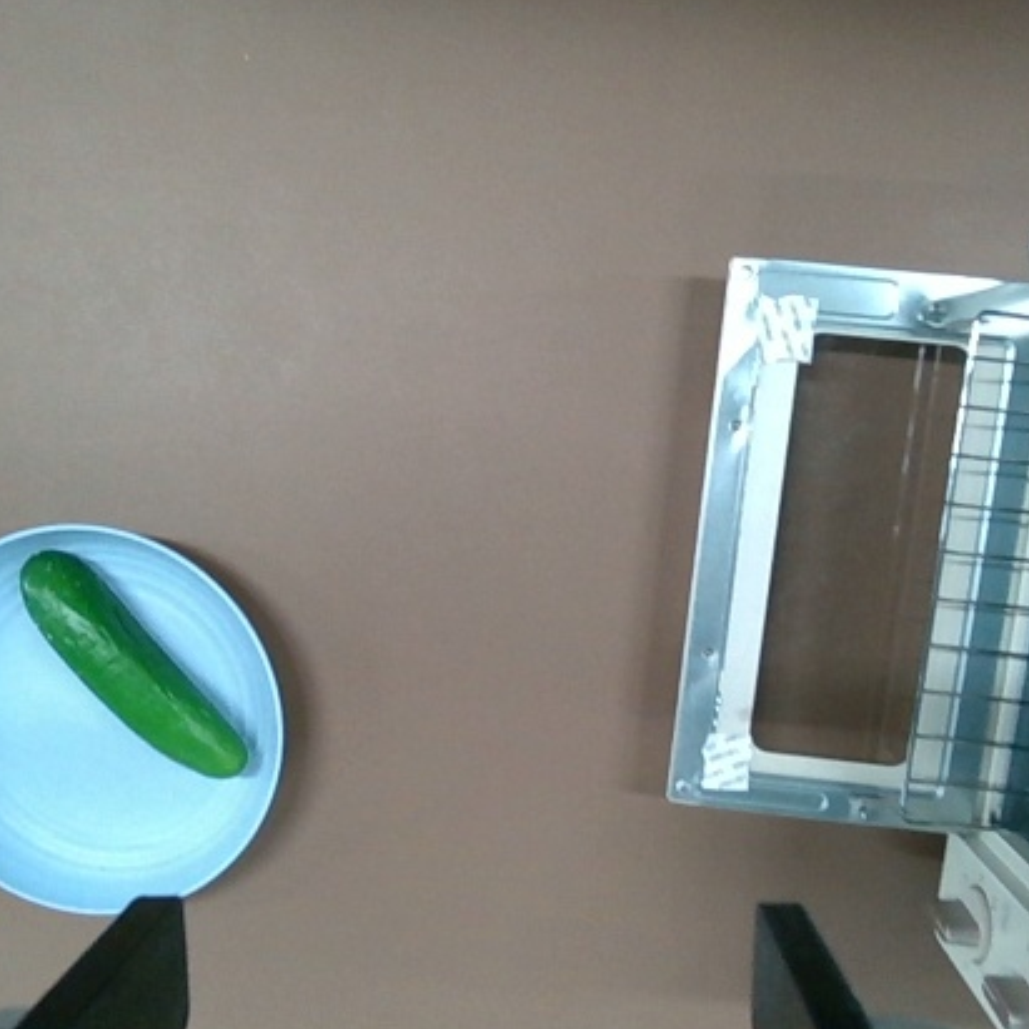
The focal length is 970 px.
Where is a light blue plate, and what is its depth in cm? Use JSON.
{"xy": [46, 794], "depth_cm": 56.3}
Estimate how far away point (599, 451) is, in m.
0.536
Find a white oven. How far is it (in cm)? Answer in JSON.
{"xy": [1015, 602], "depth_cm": 48.0}
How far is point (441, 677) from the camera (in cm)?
55.4
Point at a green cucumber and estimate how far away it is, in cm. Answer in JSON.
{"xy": [73, 607], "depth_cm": 51.2}
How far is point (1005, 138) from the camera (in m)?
0.507
